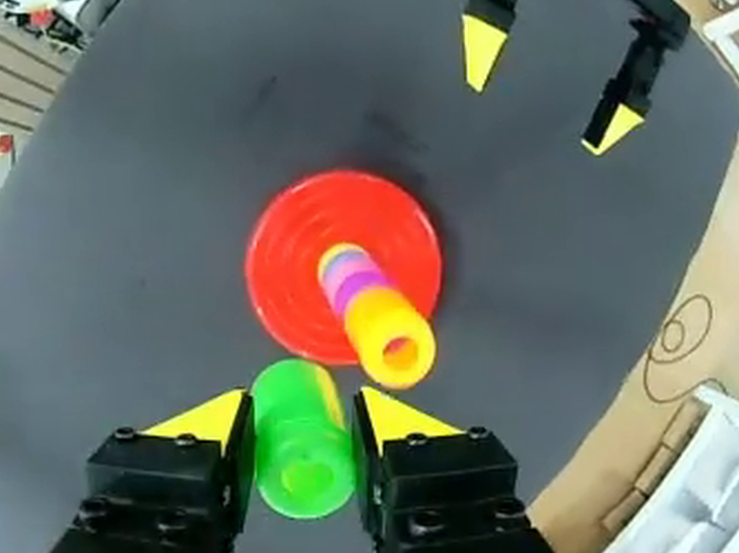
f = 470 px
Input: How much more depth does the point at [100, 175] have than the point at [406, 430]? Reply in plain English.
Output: Close to 274 millimeters.
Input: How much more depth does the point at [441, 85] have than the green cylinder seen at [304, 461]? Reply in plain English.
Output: Close to 303 millimeters.
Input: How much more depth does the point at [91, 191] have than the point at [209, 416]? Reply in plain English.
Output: Close to 274 millimeters.
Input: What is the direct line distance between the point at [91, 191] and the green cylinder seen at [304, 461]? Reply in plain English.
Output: Approximately 387 millimeters.
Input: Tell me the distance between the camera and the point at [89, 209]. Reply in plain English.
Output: Roughly 380 millimeters.
